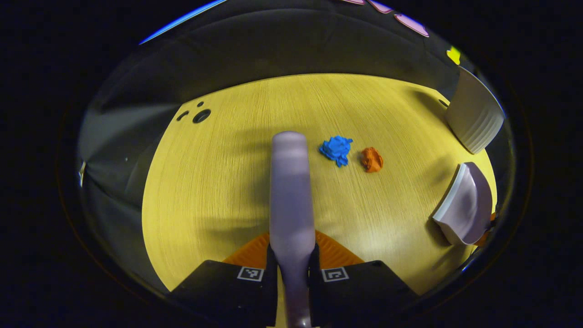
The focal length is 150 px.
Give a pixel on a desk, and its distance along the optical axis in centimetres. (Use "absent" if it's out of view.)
(214, 182), 19.8 centimeters

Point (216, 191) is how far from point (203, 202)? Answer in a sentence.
In the real scene, point (203, 202) and point (216, 191) are separated by 3.0 centimeters, point to point.

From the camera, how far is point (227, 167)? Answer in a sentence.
Seen from the camera, point (227, 167) lies at a depth of 20.7 centimeters.

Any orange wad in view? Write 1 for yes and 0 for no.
1

